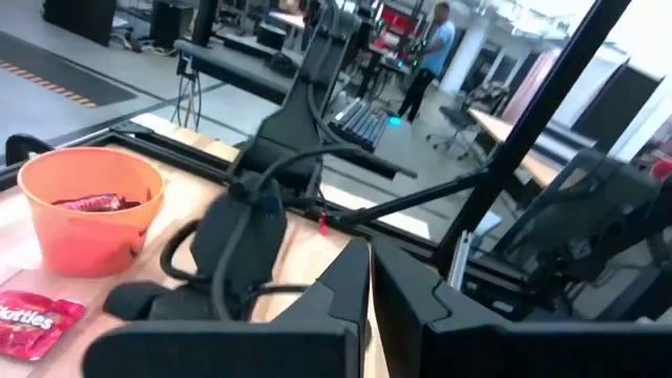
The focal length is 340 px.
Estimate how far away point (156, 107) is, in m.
2.849
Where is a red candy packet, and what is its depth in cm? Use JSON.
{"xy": [36, 316], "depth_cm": 35.1}
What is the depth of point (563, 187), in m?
1.409
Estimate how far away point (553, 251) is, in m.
0.740
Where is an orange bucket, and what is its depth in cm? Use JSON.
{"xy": [91, 242], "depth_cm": 38.5}
